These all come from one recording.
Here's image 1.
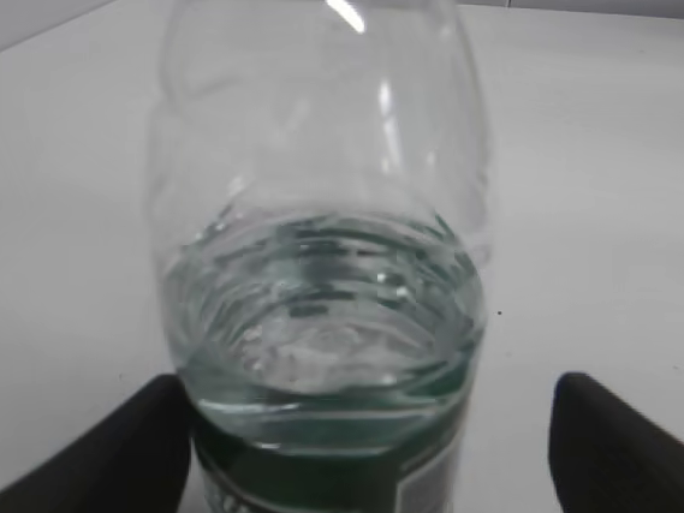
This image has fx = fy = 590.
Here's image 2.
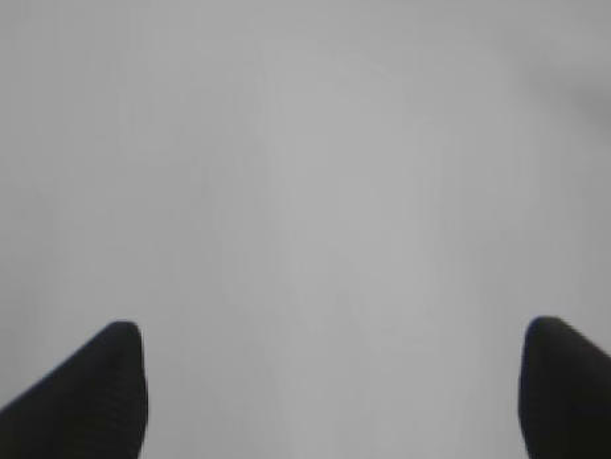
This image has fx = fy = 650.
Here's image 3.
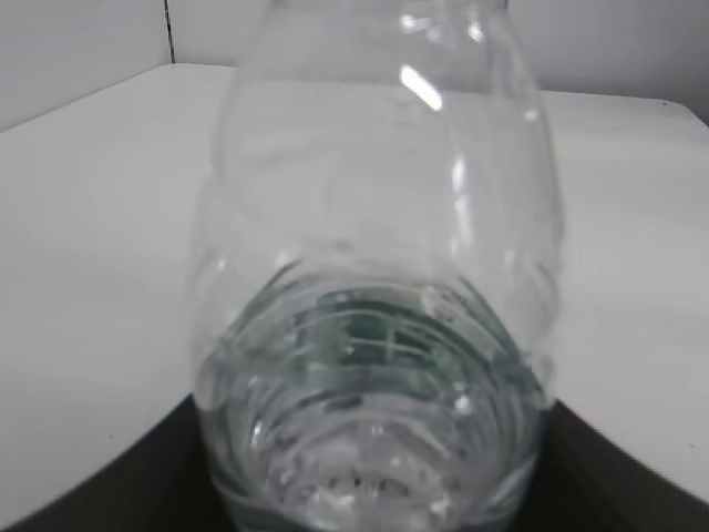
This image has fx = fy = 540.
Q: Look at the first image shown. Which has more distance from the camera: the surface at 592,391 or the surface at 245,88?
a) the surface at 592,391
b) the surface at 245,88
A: b
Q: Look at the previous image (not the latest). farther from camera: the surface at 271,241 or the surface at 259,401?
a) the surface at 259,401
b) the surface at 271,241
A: b
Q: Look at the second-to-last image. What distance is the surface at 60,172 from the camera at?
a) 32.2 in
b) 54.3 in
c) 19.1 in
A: c
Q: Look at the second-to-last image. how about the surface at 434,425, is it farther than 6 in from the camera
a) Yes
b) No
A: a
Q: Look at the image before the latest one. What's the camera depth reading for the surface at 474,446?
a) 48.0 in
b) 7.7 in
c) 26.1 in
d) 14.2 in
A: d
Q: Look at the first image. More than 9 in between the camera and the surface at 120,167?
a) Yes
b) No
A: a
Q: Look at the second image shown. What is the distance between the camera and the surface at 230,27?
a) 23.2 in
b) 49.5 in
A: a
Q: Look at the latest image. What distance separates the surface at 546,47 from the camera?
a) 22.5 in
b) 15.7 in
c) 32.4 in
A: a
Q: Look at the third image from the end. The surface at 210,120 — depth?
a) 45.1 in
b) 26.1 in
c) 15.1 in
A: c
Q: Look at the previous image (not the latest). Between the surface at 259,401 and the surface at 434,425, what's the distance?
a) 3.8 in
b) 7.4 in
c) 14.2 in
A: a
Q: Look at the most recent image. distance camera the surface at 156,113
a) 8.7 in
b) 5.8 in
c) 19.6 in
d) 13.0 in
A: c
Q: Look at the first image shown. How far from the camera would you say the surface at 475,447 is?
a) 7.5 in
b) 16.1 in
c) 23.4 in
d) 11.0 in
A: a
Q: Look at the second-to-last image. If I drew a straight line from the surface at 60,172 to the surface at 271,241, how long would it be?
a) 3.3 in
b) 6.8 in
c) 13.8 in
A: b
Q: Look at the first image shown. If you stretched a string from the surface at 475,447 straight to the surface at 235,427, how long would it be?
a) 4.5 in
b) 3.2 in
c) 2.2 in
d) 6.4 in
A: a
